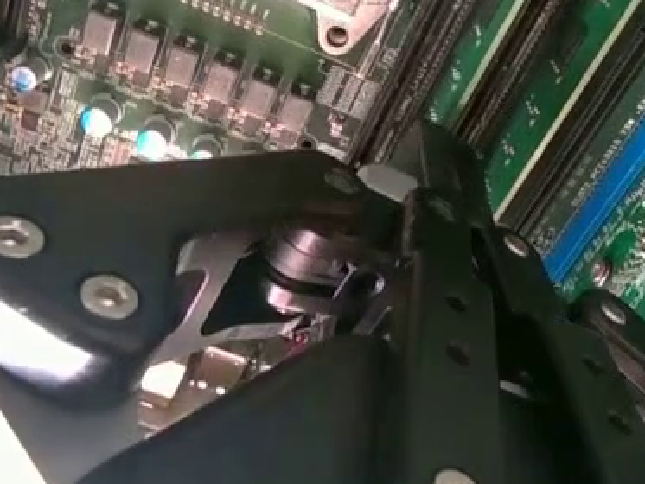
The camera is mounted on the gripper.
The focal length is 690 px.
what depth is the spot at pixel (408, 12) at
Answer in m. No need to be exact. about 0.16m
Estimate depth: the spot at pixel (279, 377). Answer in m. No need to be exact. about 0.08m
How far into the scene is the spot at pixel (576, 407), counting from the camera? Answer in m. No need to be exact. about 0.08m
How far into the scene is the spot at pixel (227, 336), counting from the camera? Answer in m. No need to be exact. about 0.11m
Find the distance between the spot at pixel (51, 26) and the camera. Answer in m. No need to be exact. about 0.17m
